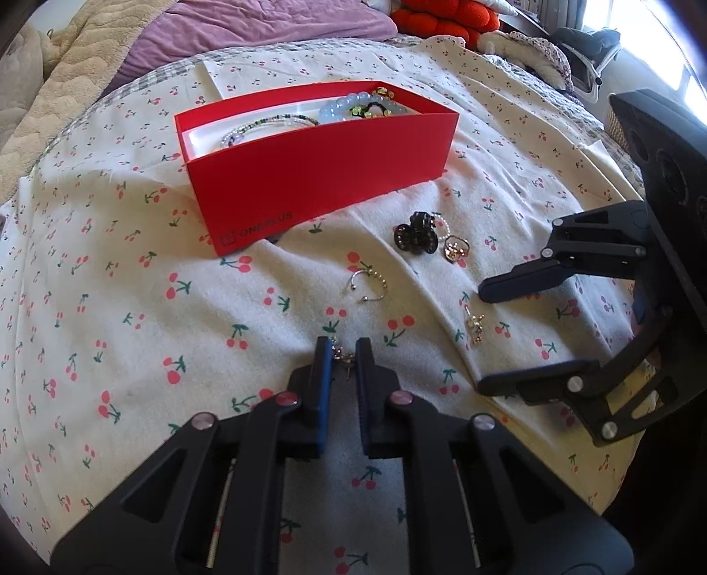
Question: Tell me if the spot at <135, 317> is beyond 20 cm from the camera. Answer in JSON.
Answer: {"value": false}

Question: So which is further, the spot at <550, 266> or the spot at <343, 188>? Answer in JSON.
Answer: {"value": "spot at <343, 188>"}

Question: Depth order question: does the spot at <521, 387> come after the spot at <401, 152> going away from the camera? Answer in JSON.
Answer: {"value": false}

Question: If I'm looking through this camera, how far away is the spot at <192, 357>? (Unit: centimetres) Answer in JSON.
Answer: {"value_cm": 10.6}

